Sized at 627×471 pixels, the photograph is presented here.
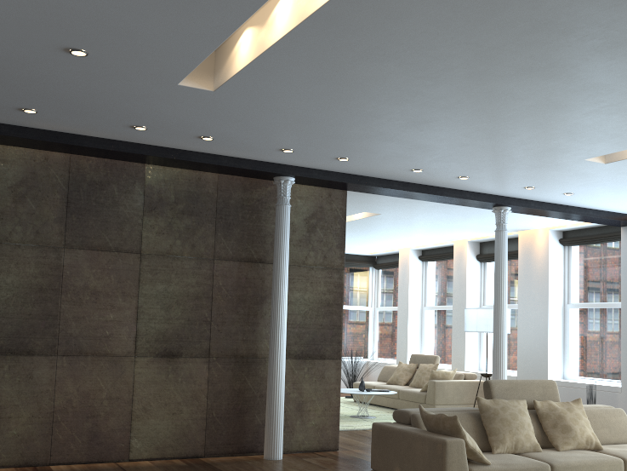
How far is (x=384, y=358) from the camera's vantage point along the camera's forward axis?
1618cm

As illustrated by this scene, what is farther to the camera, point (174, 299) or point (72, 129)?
point (174, 299)

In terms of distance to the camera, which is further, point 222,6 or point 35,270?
point 35,270

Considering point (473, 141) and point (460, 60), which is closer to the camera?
point (460, 60)

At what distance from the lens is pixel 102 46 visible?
468 centimetres

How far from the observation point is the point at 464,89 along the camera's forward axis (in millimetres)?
5182

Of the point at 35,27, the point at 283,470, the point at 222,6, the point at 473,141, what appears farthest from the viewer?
the point at 283,470

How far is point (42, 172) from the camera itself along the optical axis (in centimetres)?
712

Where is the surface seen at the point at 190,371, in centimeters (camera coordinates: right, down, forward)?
(-124, 137, 757)

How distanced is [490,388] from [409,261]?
8874 mm

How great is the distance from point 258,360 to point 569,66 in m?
4.55

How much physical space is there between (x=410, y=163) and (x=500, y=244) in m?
2.28

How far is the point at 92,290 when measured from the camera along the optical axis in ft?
23.7

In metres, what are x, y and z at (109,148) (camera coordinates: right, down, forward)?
(-1.87, -0.79, 6.99)

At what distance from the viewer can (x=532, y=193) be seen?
8.85 m

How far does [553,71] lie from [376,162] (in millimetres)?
2899

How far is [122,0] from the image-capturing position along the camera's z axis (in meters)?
4.00

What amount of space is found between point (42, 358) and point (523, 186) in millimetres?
5356

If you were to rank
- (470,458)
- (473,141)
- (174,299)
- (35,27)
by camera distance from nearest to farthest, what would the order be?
(35,27) < (470,458) < (473,141) < (174,299)

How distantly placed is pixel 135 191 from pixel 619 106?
4.50m

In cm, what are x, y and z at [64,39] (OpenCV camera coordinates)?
(-149, -117, 459)

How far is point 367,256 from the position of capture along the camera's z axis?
16810mm

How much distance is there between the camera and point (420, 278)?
15.2 m
